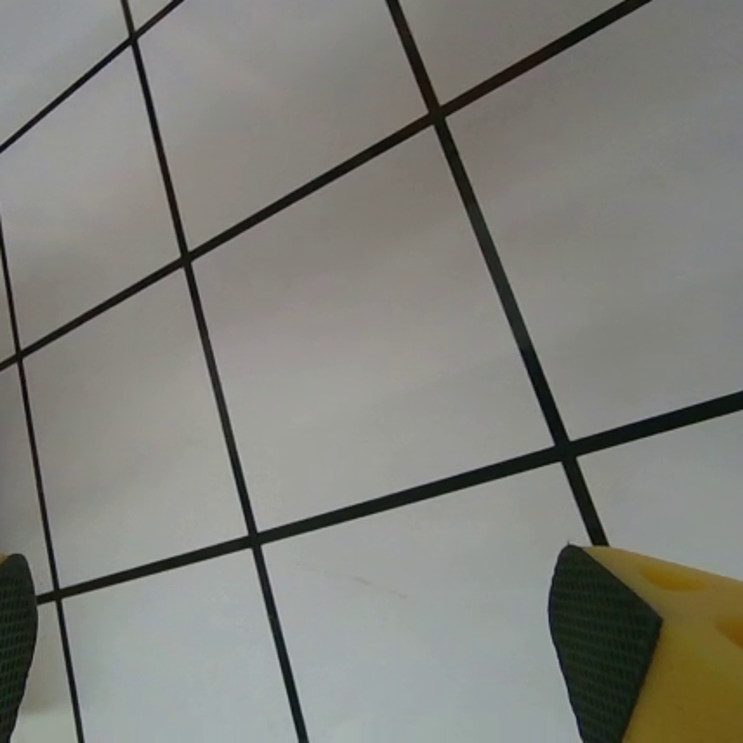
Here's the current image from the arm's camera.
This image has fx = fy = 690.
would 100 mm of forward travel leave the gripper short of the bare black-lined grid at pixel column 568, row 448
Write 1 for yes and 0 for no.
0
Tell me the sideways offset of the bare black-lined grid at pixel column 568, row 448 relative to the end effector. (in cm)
7.0 cm to the right
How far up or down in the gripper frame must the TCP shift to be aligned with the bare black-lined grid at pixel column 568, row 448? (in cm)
2.9 cm down
